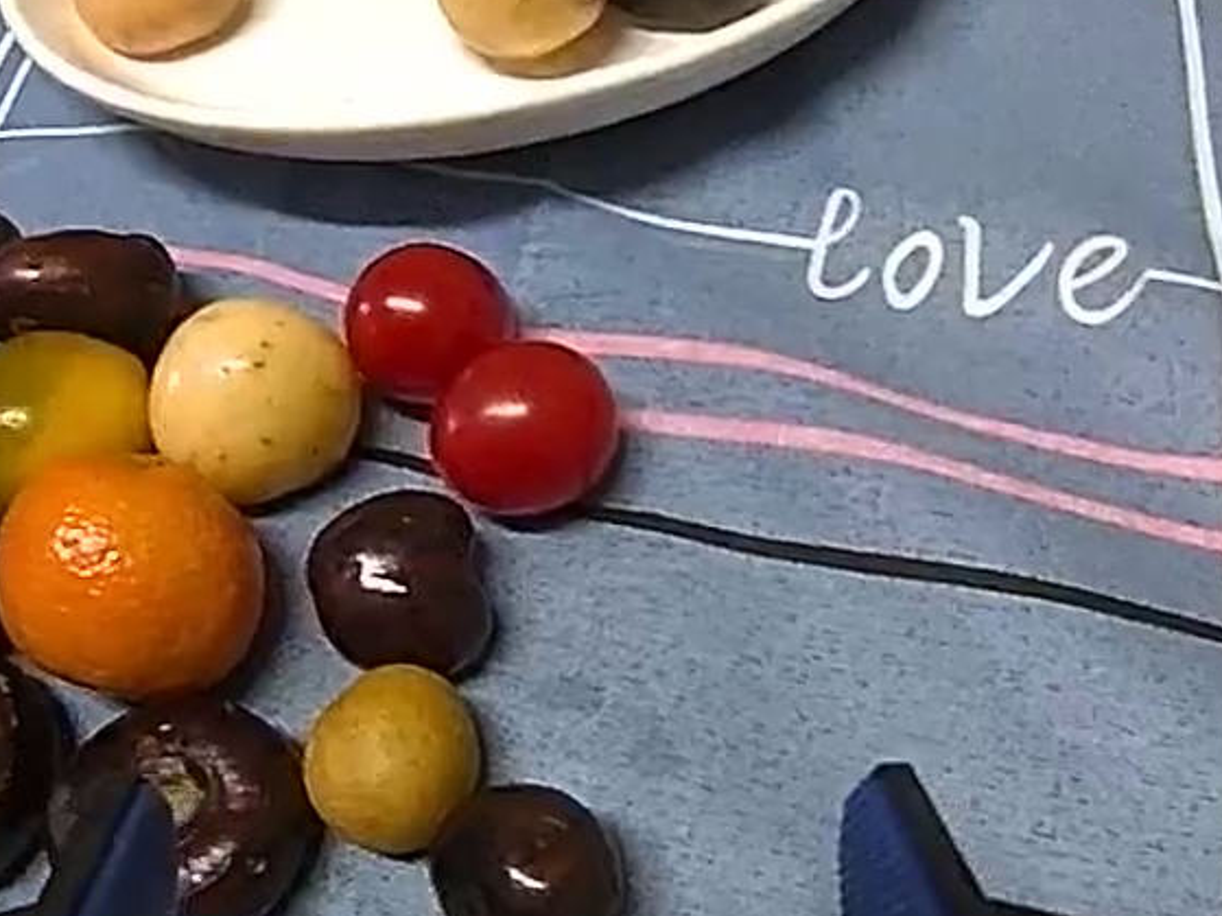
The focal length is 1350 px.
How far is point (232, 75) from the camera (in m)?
0.312
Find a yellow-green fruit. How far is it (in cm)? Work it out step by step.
Location: (394, 757)
Endpoints: (333, 832), (452, 687)
Apparent size = sqrt((452 - 333)**2 + (832 - 687)**2) = 188 px
True size ~ 2.9 cm
Depth = focal length * true size / apparent size = 1350 * 2.9 / 188 = 20.8 cm
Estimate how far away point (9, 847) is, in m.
0.209
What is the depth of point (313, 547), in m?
0.220
